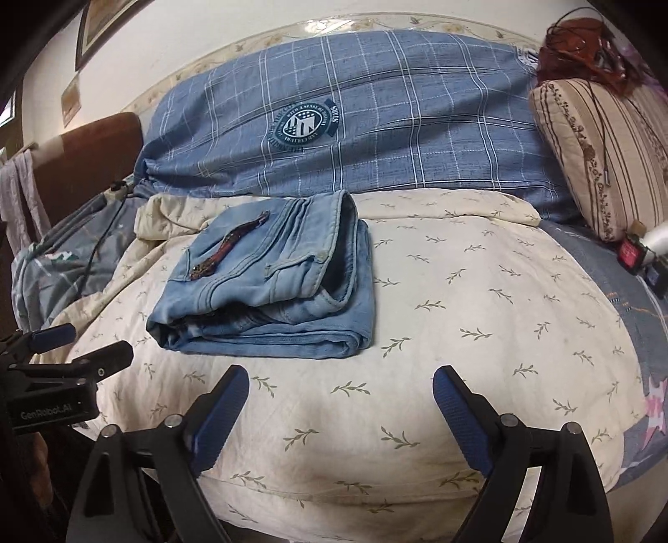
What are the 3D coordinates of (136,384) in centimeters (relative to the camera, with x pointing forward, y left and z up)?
(19.1, 20.9, -9.4)

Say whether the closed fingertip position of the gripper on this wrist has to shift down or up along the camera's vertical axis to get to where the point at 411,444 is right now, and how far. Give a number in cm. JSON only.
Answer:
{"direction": "down", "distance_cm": 6.1}

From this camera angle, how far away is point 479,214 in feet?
1.102

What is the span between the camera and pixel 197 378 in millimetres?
195

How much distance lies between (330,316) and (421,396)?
9.0 cm

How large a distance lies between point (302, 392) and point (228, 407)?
97 mm

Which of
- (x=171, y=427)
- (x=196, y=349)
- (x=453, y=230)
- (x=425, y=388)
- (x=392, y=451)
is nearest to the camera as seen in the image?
(x=171, y=427)

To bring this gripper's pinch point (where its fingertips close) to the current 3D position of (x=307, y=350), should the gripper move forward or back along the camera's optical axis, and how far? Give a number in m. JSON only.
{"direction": "forward", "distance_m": 0.069}

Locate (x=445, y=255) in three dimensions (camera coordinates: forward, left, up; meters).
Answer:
(0.272, -0.121, 0.043)

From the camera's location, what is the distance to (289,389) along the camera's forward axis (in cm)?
18.2

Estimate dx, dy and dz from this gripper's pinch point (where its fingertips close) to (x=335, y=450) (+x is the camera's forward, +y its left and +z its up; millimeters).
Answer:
(18, 3, -67)

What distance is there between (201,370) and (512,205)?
1.600 ft

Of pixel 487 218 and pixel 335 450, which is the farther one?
pixel 487 218

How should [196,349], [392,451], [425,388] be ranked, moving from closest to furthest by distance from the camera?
1. [392,451]
2. [425,388]
3. [196,349]

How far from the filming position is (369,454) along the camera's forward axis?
0.142 meters

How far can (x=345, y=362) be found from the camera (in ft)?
0.633

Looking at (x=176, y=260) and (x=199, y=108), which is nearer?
(x=176, y=260)

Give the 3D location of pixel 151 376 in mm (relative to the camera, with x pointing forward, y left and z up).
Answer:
(198, 189, -83)

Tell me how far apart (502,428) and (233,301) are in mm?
183

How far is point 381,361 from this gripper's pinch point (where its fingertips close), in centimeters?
7.0

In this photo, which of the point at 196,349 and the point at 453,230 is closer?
the point at 196,349

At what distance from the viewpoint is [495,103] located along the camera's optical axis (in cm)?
35.0

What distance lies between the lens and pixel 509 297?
206mm

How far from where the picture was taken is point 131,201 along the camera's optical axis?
48.8 centimetres

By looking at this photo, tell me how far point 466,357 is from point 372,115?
47.4 centimetres

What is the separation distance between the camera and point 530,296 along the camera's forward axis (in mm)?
204

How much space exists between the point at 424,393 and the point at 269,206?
261 mm
